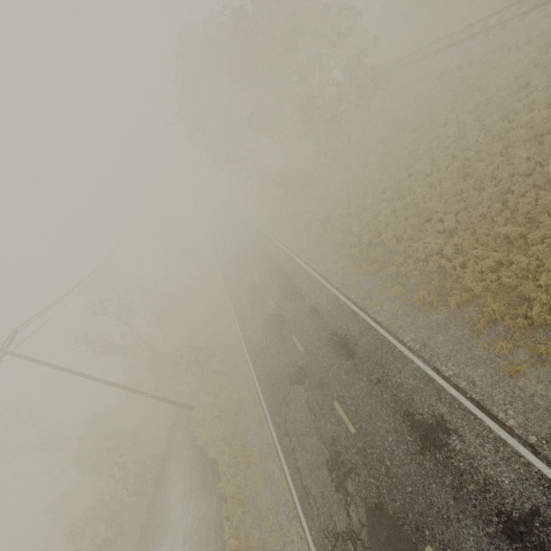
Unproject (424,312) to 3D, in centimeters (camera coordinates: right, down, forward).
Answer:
(619, 152, 1148)

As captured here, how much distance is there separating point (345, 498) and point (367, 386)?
3872 mm

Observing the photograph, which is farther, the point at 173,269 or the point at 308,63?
the point at 173,269

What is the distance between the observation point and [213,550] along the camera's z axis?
13.0m

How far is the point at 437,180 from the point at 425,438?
12.7 metres

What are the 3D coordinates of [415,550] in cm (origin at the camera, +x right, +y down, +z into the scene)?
(384, 755, 756)

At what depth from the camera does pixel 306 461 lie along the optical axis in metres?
11.4

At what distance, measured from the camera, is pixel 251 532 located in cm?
1175

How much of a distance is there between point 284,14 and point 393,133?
1130cm

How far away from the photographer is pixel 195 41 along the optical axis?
93.2 feet

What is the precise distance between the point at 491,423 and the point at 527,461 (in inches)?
41.8

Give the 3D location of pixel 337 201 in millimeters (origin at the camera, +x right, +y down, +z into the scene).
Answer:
(4860, -5879, 21750)

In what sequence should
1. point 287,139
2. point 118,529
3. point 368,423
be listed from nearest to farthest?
point 368,423
point 118,529
point 287,139

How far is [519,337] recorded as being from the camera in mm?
8672

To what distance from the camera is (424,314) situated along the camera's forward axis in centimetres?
1138

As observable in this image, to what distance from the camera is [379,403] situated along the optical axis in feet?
34.4

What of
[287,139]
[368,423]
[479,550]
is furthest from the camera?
[287,139]

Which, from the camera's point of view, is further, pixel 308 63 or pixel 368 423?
pixel 308 63

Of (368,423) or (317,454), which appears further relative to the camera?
(317,454)

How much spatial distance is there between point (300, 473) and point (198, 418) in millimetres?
10582

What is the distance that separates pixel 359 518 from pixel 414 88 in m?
28.0

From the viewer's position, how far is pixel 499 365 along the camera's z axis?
8.66 m
